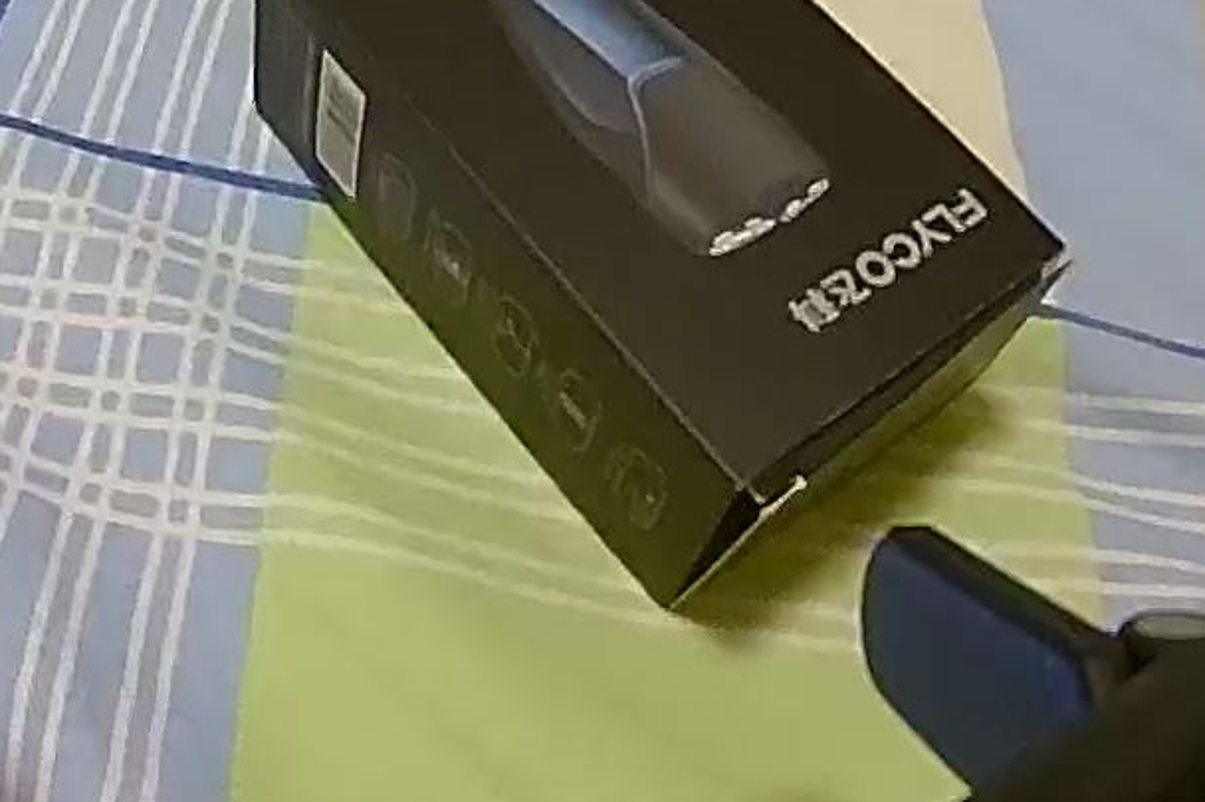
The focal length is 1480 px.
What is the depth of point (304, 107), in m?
0.263
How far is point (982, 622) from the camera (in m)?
0.112
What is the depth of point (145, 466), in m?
0.232
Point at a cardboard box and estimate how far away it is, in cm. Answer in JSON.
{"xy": [704, 254], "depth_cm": 21.7}
